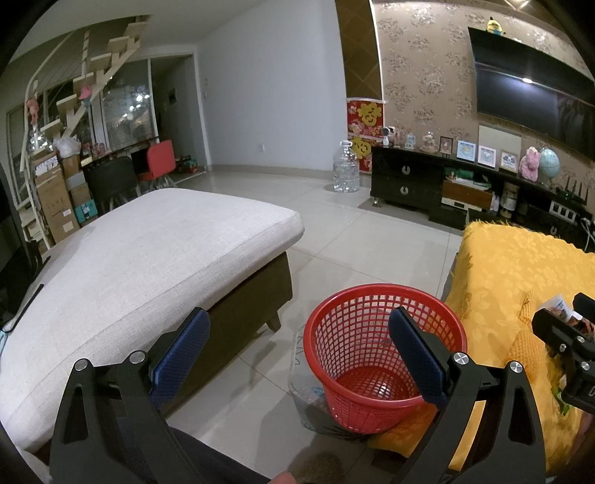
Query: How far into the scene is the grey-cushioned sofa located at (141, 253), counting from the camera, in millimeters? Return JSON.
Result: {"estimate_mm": 420}
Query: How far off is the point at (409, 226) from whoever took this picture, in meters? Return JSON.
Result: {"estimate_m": 1.297}
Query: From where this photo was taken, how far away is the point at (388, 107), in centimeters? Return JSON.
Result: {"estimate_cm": 151.3}
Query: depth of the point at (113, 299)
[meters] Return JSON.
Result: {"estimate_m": 0.295}
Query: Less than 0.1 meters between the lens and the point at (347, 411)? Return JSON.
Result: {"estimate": false}
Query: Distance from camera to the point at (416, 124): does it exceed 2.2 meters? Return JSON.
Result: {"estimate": false}
